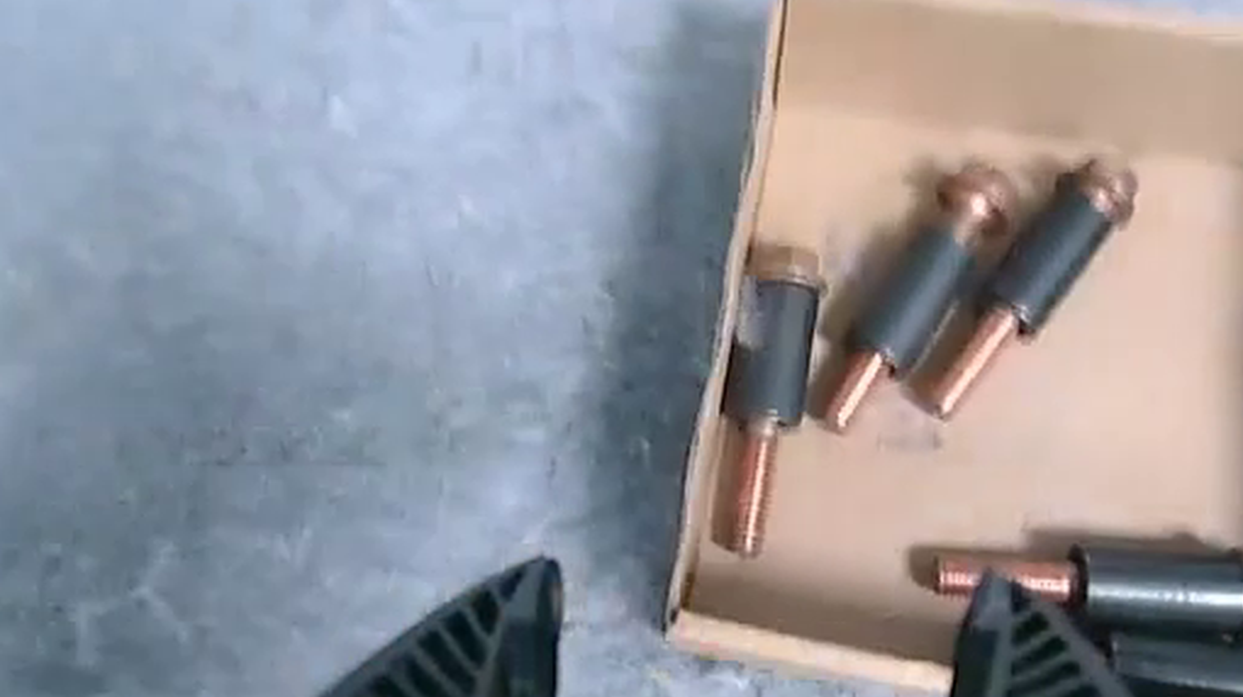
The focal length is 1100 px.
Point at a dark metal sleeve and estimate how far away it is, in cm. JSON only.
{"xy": [922, 288], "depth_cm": 26.3}
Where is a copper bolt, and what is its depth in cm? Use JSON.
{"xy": [759, 437], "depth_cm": 26.0}
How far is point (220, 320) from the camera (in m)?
0.288
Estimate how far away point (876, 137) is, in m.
0.289
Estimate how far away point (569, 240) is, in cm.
28.8
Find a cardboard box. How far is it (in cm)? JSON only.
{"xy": [1210, 393], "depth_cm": 26.8}
